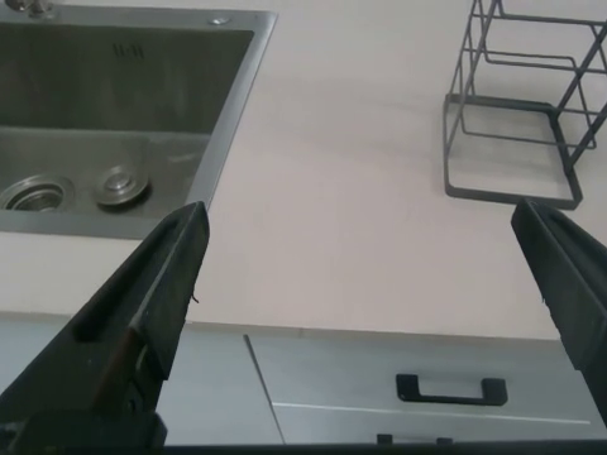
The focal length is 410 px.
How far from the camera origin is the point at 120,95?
2.130 ft

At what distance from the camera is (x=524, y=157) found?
37.8cm

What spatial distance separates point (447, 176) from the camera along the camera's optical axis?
0.360 m

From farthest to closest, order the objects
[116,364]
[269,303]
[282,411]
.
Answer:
1. [282,411]
2. [269,303]
3. [116,364]

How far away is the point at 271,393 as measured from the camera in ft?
1.435

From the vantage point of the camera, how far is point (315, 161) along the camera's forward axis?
0.385 m

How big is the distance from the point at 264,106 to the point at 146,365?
0.388 m

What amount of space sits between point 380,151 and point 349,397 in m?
0.264

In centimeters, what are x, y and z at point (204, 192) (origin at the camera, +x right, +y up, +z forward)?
(-8.7, 3.0, 36.5)

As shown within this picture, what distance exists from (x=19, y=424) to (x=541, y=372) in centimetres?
39.6

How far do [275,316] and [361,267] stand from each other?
0.075 meters

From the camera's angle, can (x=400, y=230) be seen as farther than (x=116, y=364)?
Yes

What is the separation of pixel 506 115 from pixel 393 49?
17.2 centimetres

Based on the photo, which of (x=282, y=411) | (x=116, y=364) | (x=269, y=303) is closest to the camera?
(x=116, y=364)

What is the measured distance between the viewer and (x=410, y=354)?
1.068ft

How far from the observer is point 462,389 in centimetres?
38.8

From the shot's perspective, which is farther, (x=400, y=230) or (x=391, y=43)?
(x=391, y=43)

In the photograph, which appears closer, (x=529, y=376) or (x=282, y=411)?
(x=529, y=376)

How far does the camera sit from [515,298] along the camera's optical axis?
290 millimetres

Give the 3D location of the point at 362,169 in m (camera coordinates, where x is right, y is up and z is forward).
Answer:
(0.054, 0.053, 0.376)

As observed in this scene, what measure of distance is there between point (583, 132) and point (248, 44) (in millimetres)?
426

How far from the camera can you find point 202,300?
30.4 centimetres

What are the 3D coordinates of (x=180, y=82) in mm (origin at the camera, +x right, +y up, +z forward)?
(-184, 216, 623)
